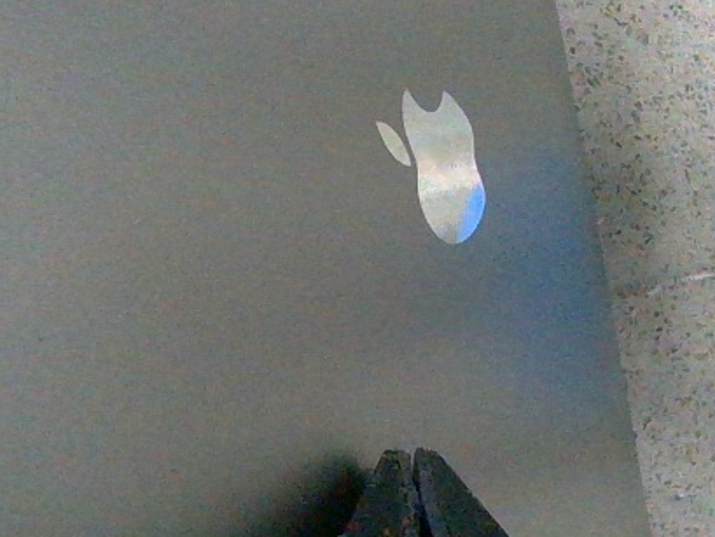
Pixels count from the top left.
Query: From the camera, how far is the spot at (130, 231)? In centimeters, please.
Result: 8.0 centimeters.
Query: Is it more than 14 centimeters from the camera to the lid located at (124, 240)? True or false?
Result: False.
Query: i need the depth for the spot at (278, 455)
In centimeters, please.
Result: 9.1 centimeters.
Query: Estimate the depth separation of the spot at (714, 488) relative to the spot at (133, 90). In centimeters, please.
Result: 16.2 centimeters.
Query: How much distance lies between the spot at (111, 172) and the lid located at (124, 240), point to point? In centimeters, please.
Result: 0.8 centimeters.
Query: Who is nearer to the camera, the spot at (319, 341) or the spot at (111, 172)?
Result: The spot at (111, 172).
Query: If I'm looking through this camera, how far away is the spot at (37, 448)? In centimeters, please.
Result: 6.9 centimeters.
